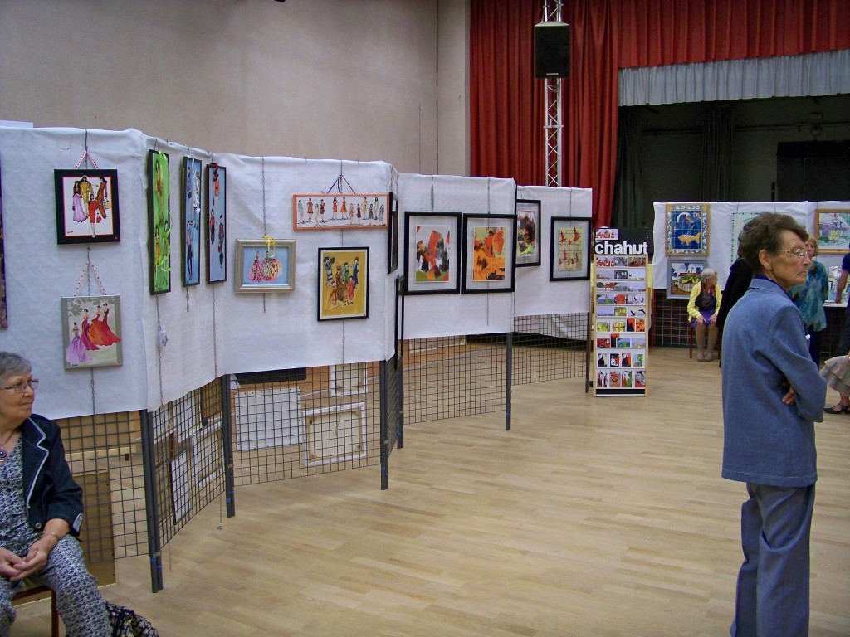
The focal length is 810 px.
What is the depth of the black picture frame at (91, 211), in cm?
330.7
